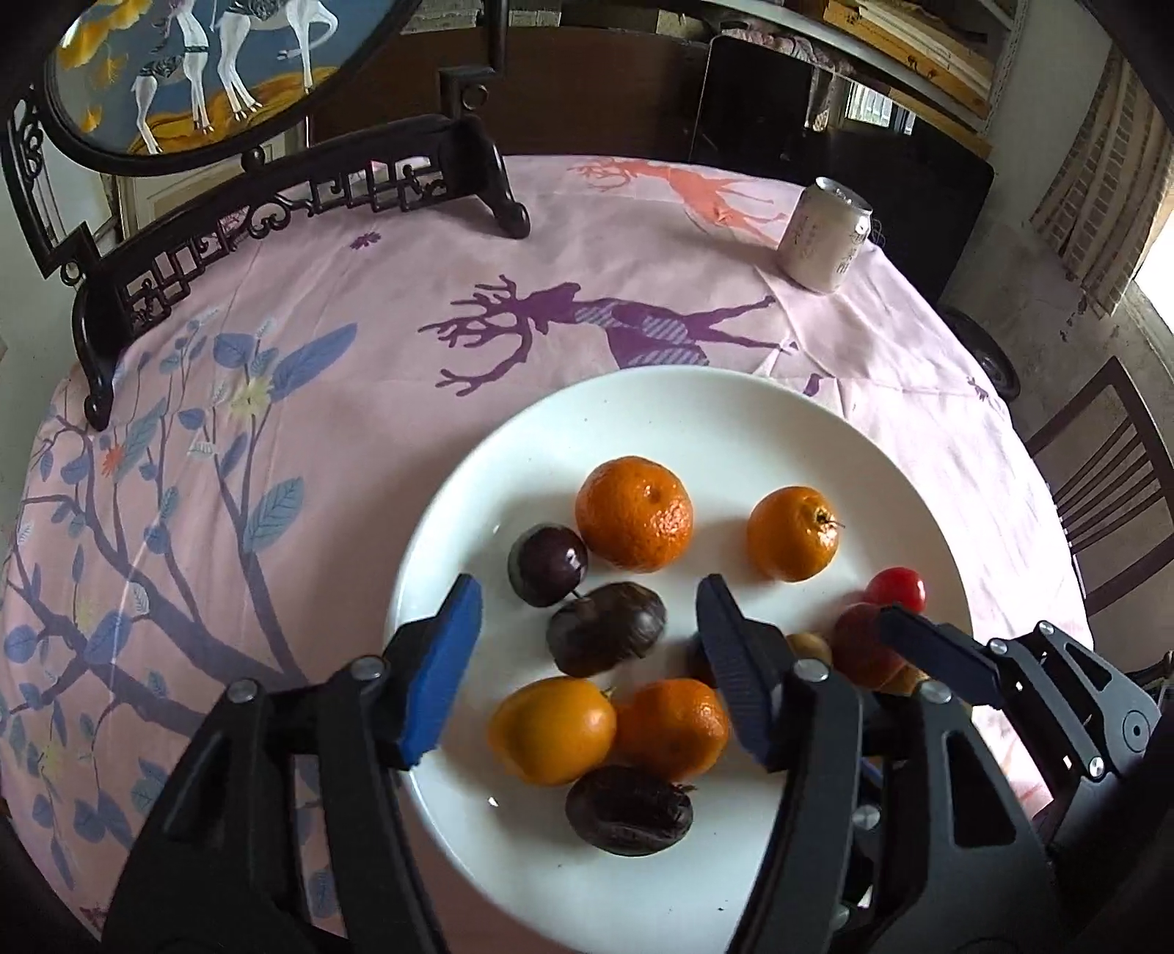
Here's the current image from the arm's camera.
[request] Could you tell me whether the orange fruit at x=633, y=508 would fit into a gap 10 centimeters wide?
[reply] yes
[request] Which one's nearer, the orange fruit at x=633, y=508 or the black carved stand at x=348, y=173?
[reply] The orange fruit is closer to the camera.
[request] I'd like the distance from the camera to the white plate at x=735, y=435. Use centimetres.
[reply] That's 21.2 centimeters.
